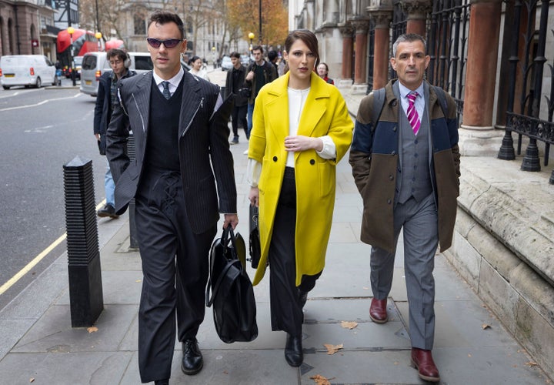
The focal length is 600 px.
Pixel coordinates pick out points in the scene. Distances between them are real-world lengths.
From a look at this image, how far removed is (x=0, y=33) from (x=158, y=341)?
56794mm

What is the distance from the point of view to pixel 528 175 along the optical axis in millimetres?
4988

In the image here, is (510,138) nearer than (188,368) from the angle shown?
No

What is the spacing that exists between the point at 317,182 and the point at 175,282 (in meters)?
1.00

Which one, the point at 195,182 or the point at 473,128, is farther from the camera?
the point at 473,128

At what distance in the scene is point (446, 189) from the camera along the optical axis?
3.48 m

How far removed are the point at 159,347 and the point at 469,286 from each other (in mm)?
2749

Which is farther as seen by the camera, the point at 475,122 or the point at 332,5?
the point at 332,5

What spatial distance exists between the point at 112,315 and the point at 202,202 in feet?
5.08

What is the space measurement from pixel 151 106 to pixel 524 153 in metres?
4.15

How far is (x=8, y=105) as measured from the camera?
23609 mm

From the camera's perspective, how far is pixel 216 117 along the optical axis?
132 inches

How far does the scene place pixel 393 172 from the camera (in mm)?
3525

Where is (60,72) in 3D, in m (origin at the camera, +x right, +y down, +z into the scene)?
(-15.43, -8.52, 42.81)

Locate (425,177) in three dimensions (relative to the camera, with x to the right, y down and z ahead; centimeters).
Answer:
(88, -9, 355)

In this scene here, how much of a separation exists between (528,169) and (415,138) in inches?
81.3

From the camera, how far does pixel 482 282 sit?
4.58m

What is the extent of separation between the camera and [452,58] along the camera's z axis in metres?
6.91

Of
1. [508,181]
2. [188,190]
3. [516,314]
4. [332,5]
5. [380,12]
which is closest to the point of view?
[188,190]

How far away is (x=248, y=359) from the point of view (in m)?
3.71

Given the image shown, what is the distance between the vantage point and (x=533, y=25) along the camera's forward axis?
5293mm

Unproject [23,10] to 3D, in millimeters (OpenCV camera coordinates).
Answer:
(-24195, -17366, 57344)

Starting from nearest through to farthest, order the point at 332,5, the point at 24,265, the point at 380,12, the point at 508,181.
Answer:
1. the point at 508,181
2. the point at 24,265
3. the point at 380,12
4. the point at 332,5
